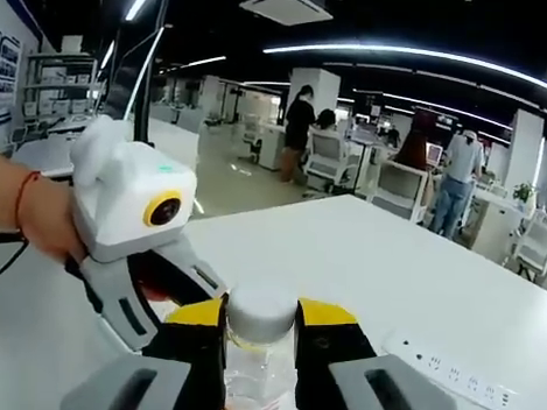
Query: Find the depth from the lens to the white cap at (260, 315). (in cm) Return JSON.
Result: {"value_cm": 9.7}
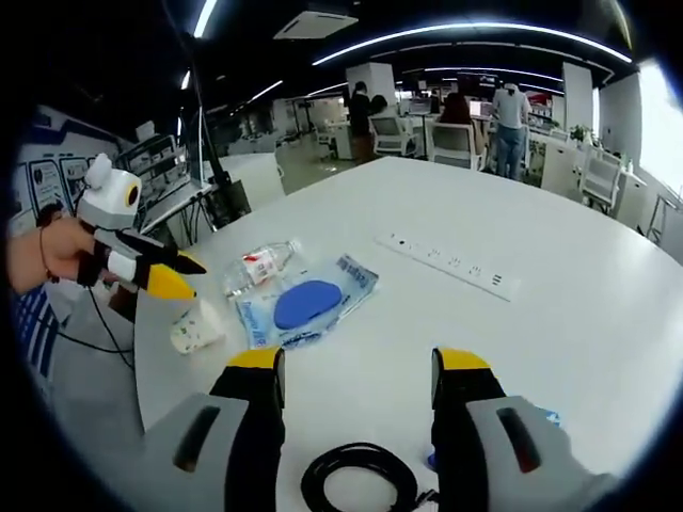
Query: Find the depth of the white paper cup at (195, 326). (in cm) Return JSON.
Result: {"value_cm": 25.3}
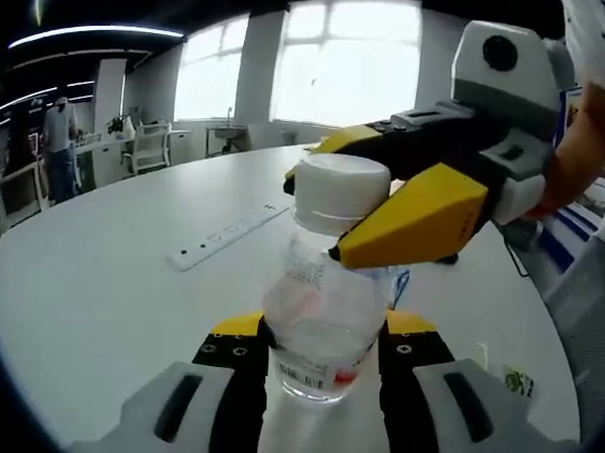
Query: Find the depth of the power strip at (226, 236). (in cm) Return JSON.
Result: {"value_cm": 37.0}
